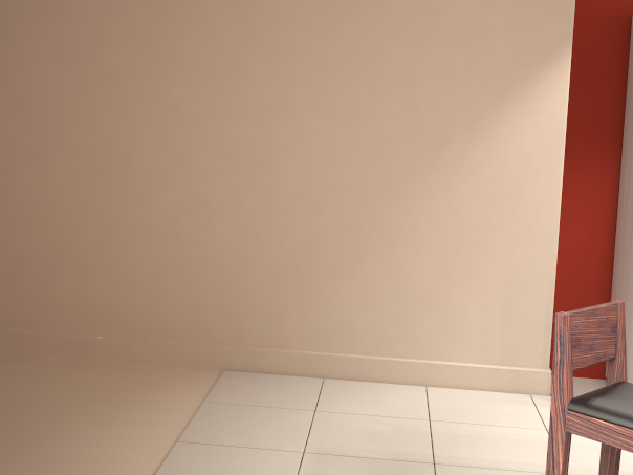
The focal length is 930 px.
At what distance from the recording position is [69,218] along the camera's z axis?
566 centimetres

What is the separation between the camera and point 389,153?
17.8ft

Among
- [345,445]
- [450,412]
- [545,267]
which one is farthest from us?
[545,267]

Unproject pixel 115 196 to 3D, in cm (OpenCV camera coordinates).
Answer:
(-122, -25, 561)

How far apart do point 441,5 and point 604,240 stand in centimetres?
181

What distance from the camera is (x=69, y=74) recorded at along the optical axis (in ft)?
18.2

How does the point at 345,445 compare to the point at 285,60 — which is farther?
the point at 285,60

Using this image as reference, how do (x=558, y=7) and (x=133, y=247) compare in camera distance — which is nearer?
(x=558, y=7)

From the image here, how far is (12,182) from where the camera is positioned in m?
5.66

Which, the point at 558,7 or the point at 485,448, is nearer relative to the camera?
the point at 485,448

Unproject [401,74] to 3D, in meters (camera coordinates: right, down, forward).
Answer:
(0.50, -0.95, 5.37)

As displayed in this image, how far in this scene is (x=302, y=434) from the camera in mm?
4651

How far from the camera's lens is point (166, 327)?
5.70 m

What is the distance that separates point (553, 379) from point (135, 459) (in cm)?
215

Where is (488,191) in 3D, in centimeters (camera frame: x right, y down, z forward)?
(100, -27, 542)

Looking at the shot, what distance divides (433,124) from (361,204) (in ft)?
2.08

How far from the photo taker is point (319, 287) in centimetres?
558

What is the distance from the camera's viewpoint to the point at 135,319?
5.71 metres

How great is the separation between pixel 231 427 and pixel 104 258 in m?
1.54

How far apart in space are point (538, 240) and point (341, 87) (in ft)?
4.77

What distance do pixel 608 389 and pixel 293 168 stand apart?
2.88m

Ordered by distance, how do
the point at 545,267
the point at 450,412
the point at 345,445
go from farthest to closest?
the point at 545,267, the point at 450,412, the point at 345,445

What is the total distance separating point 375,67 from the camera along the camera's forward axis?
5.38 metres
